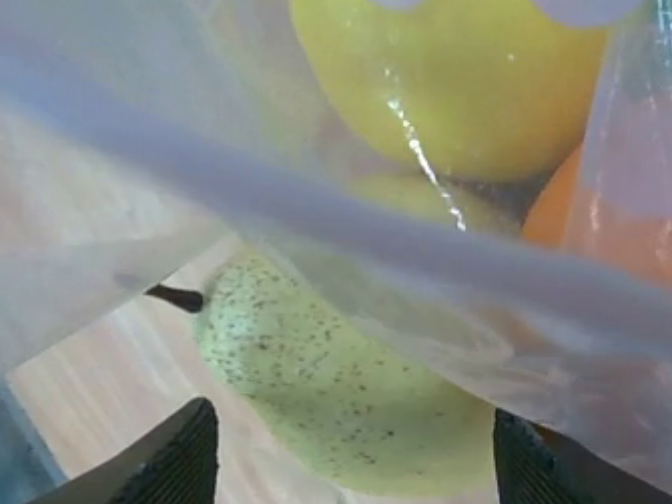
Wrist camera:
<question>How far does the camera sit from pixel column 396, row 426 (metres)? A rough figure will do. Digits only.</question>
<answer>0.15</answer>
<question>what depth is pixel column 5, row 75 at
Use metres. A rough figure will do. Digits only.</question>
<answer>0.27</answer>
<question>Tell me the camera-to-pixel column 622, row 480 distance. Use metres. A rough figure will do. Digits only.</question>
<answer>0.10</answer>
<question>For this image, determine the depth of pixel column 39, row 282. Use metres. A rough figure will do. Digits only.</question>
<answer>0.29</answer>
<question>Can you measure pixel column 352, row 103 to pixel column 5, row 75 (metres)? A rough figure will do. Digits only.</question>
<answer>0.16</answer>
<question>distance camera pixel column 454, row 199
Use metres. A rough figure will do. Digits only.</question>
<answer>0.17</answer>
